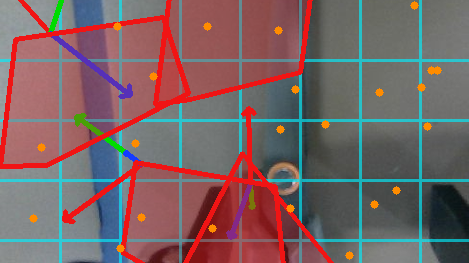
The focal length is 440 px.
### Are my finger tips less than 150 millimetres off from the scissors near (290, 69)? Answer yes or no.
yes

